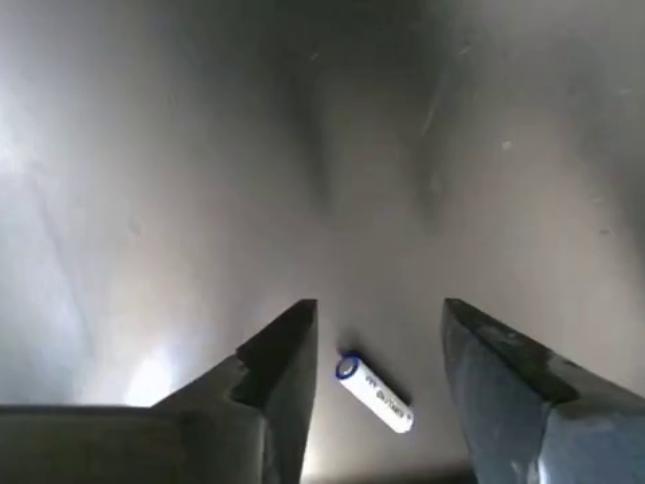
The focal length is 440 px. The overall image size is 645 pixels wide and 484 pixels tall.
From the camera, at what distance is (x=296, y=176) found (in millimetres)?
115

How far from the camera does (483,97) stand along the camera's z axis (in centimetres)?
10.1

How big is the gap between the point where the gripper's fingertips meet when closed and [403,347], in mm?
53

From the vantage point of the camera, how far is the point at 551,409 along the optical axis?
0.060m

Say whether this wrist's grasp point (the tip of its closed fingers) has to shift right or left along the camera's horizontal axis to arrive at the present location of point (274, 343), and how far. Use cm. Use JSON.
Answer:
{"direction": "left", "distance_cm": 2.2}

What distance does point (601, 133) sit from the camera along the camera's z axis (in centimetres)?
10.5

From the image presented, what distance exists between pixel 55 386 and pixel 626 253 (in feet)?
0.693

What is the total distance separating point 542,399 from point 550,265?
8.0cm

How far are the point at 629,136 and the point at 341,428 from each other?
5.95 inches

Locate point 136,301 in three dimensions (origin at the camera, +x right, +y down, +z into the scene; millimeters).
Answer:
(-62, 20, 145)

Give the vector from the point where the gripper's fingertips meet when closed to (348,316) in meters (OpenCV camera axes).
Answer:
(-0.004, 0.006, 0.038)

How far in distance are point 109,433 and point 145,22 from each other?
88 millimetres

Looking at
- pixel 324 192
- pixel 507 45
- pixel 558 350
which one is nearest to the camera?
pixel 507 45

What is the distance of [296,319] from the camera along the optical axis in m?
0.092

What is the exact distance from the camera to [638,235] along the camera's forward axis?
0.402 feet

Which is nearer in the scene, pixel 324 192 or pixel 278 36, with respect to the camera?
pixel 278 36

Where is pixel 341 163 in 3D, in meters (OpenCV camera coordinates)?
(0.005, -0.020, 0.112)

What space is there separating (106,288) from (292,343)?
89 millimetres

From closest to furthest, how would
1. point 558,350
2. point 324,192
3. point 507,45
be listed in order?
point 507,45 → point 324,192 → point 558,350

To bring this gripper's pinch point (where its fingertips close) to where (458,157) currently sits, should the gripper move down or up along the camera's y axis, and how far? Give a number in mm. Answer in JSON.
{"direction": "up", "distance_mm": 41}

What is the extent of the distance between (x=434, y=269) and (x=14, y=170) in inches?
4.76

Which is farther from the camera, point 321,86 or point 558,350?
point 558,350

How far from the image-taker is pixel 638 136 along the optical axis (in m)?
0.104

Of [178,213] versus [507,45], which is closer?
[507,45]

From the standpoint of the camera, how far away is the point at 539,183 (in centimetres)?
11.4

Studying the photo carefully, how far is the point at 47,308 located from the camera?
0.149 metres

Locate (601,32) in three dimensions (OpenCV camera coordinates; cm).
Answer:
(6.0, -4.5, 9.1)
